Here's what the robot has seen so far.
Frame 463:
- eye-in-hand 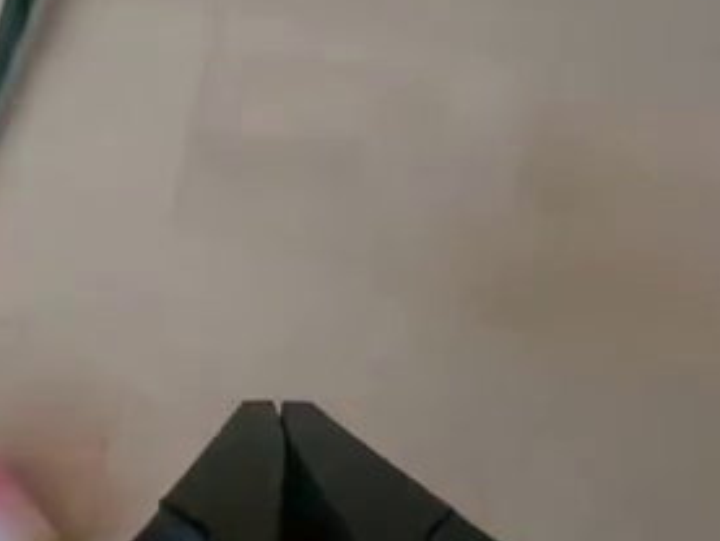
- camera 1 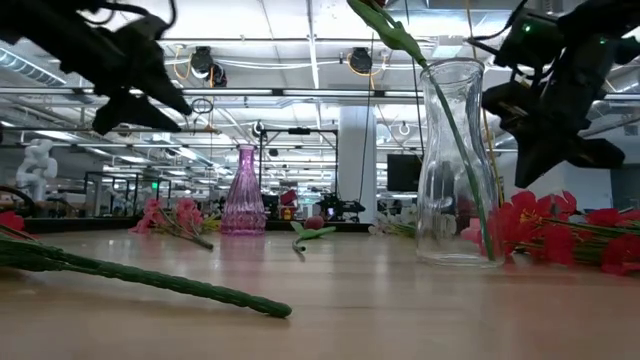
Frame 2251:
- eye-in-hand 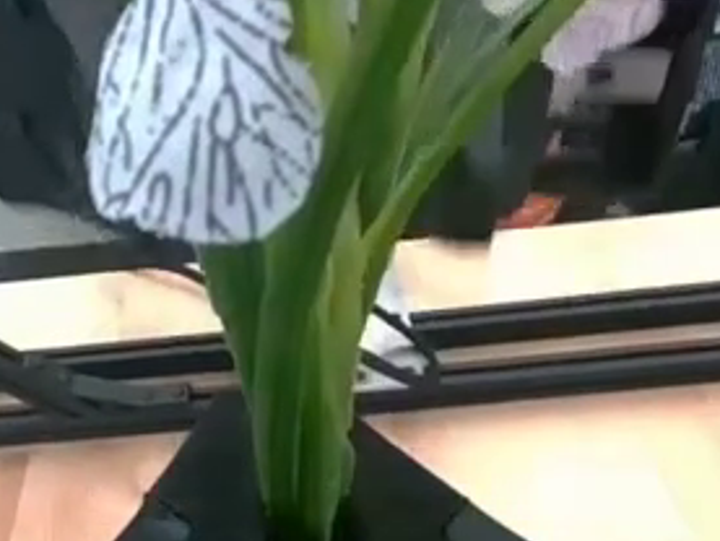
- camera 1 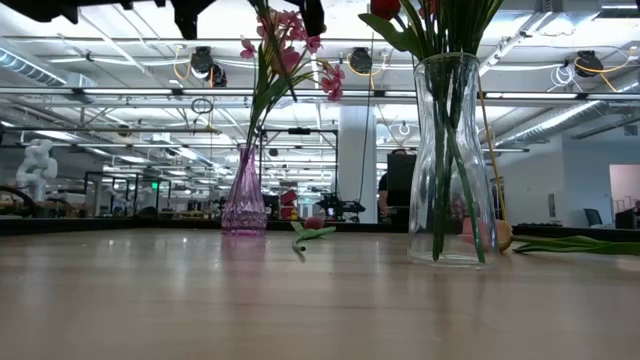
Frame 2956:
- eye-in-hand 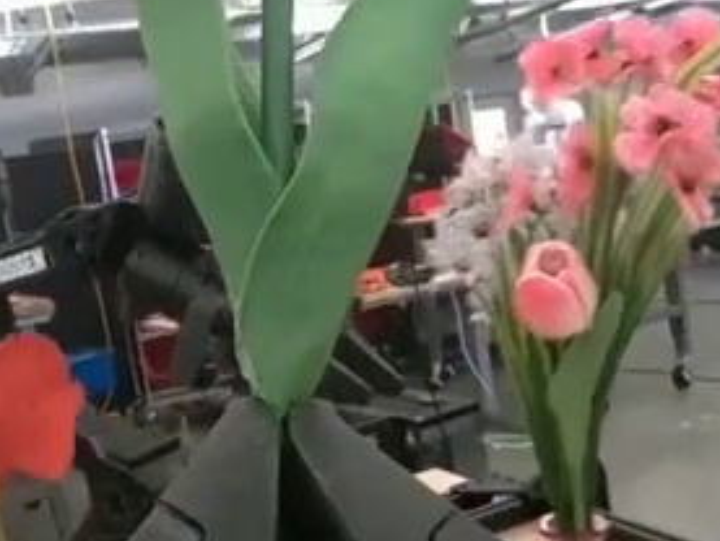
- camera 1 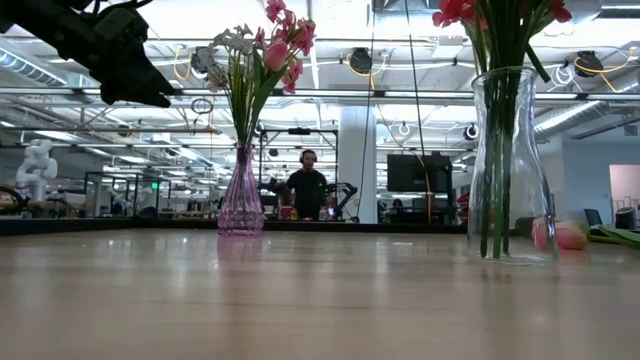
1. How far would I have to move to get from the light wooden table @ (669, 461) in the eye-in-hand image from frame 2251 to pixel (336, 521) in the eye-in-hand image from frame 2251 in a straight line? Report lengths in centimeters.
about 46.9 cm
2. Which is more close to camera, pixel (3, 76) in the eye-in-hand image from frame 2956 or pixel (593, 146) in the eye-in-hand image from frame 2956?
pixel (593, 146) in the eye-in-hand image from frame 2956
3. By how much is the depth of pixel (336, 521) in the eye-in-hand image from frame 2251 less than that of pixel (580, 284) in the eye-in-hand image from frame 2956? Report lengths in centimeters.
28.4 cm
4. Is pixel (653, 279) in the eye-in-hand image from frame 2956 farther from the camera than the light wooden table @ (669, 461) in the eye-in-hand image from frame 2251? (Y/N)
N
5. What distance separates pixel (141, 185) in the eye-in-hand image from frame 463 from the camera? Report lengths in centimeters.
about 18.8 cm
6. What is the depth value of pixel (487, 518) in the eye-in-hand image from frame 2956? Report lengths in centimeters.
about 78.7 cm
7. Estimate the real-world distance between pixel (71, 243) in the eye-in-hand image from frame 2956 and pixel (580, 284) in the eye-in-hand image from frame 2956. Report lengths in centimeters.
about 38.4 cm
